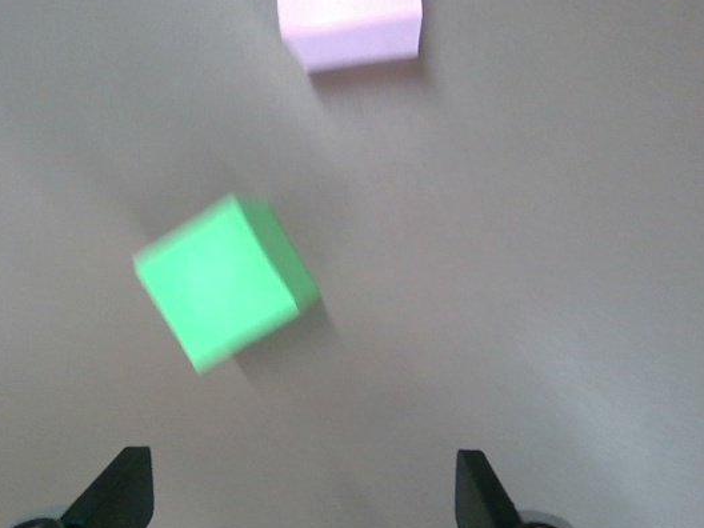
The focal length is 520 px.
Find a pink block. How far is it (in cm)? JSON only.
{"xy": [351, 11], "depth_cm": 22.4}
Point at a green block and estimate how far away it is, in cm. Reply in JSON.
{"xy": [227, 278], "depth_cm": 24.6}
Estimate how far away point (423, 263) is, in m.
0.30
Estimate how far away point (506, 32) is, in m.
0.27
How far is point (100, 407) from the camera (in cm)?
33.2
